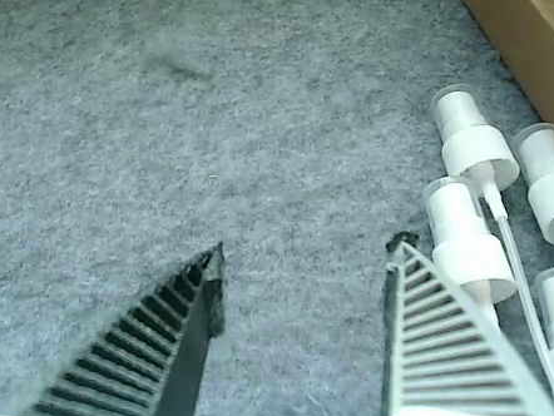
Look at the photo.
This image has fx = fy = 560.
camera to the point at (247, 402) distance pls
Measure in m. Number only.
0.190
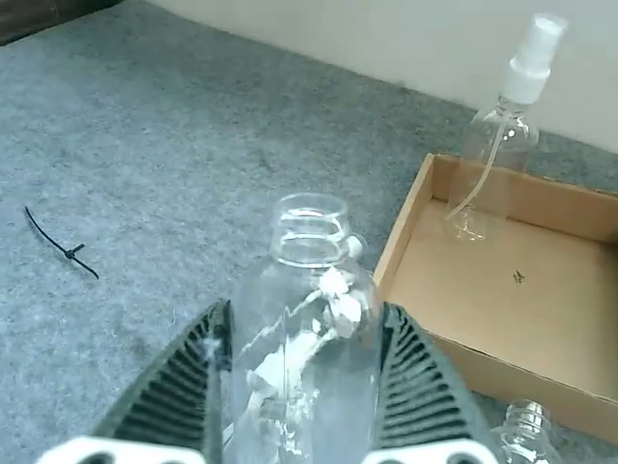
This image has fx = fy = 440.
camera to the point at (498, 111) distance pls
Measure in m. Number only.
0.261
